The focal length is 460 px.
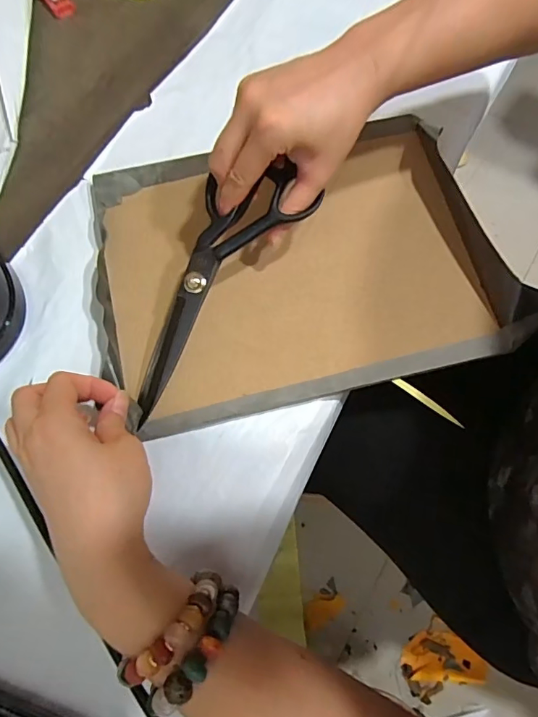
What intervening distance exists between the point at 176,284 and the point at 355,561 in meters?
0.815

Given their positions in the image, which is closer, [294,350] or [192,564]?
[192,564]

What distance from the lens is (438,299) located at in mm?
381

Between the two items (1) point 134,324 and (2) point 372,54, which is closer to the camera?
(2) point 372,54

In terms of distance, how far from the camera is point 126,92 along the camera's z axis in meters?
0.488

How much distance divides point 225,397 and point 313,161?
0.599 feet

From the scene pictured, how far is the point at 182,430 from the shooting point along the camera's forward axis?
0.355m

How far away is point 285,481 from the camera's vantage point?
351 mm

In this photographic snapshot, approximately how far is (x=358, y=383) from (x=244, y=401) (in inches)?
3.58

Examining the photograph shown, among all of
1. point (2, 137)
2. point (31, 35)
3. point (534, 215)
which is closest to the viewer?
point (2, 137)

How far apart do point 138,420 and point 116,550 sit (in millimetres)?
123

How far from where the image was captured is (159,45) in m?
0.514

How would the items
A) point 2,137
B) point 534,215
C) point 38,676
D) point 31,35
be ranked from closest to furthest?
point 38,676, point 2,137, point 31,35, point 534,215

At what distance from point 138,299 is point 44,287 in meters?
0.089

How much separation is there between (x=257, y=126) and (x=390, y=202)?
162 millimetres

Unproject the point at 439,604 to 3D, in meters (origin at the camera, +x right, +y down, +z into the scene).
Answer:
(0.181, 0.262, 0.467)

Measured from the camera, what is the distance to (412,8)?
1.061ft

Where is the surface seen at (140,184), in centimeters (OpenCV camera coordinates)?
(-11.6, -15.6, 43.2)

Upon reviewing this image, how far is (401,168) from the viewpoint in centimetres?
43.4

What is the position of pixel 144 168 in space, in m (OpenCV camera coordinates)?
(-0.114, -0.172, 0.437)

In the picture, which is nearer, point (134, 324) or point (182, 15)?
point (134, 324)

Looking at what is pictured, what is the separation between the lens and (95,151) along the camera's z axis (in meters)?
0.465

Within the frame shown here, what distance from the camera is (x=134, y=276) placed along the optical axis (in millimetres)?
391
